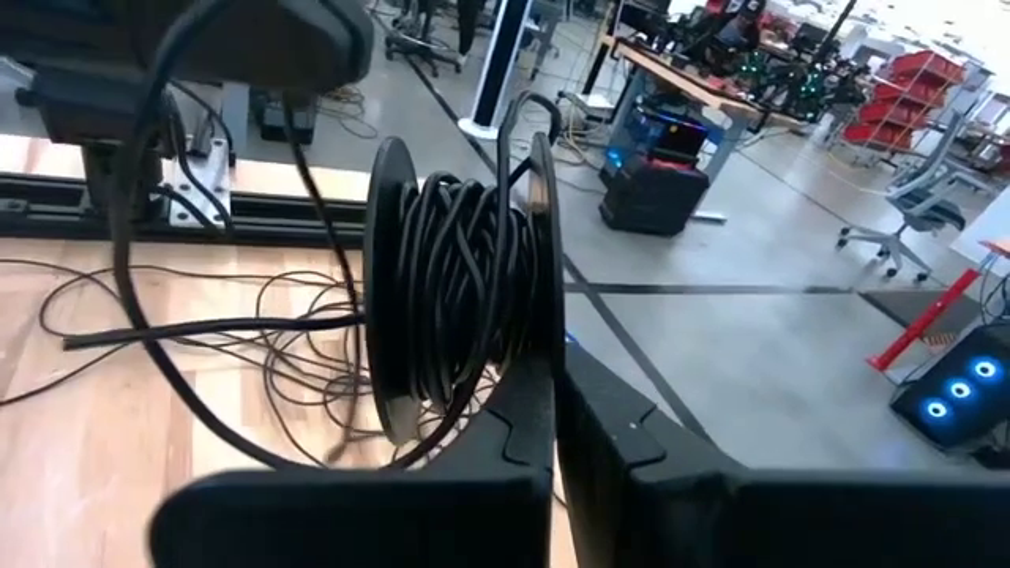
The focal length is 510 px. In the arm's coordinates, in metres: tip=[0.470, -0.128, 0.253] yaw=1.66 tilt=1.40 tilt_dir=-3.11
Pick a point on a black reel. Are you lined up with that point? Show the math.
Black reel: pixel (458, 300)
Going straight down, the gripper lands at: (552, 365)
Error right in the picture ≈ -0.022 m
Error up in the picture ≈ 0.009 m
Picture right, in the arm's axes = (cos(yaw), sin(yaw)) = (cos(1.66), sin(1.66)) = (-0.089, 0.996)
Picture up, in the arm's axes = (-sin(yaw), cos(yaw)) = (-0.996, -0.089)
Move = error right * picture right + error up * picture up = -0.022 * (-0.089, 0.996) + 0.009 * (-0.996, -0.089) = (-0.007, -0.023) m
Target = tip + move = (0.470, -0.128) + (-0.007, -0.023) = (0.463, -0.151) m
Distance to move = sqrt((-0.007)^2 + (-0.023)^2) = 0.024 m
Lined up (within 0.02 m)? 0.024 >= 0.02, so no
